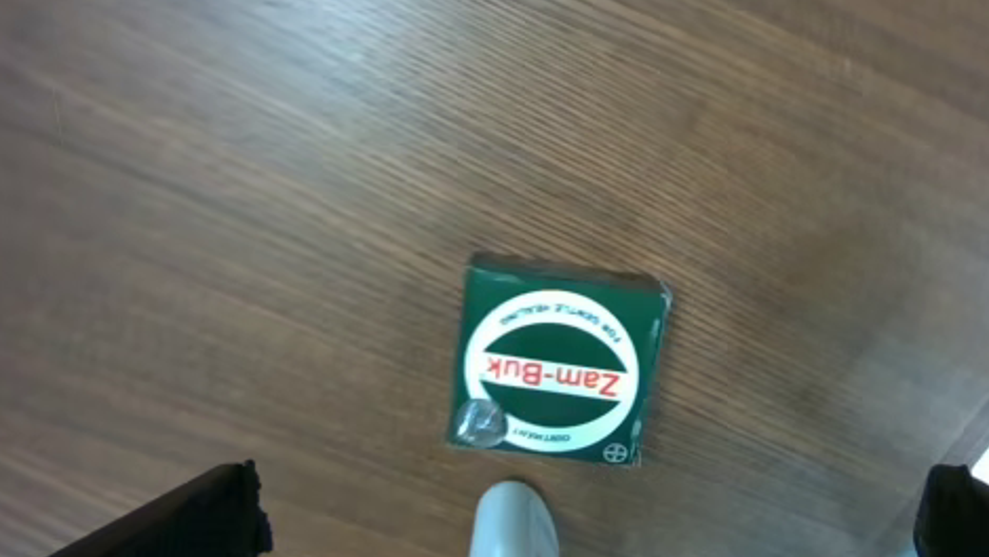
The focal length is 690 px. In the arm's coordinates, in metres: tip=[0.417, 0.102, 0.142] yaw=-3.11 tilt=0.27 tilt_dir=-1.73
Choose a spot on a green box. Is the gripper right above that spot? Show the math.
Green box: at (561, 321)
Going straight down, the gripper lands at: (568, 289)
Gap right in the image ≈ -0.002 m
Gap up in the image ≈ -0.010 m
Image right, in the arm's axes = (cos(yaw), sin(yaw)) = (cos(-3.11), sin(-3.11)) = (-1.000, -0.032)
Image up, in the arm's axes = (-sin(yaw), cos(yaw)) = (0.032, -1.000)
Move = gap right · image right + gap up · image up = -0.002 · (-1.000, -0.032) + (-0.010) · (0.032, -1.000) = (0.002, 0.010) m
New position = tip + move = (0.417, 0.102) + (0.002, 0.010) = (0.419, 0.112) m
Length of the move = √(0.002² + 0.010²) = 0.010 m
Lined up (within 0.02 m)? 0.010 < 0.02, so yes
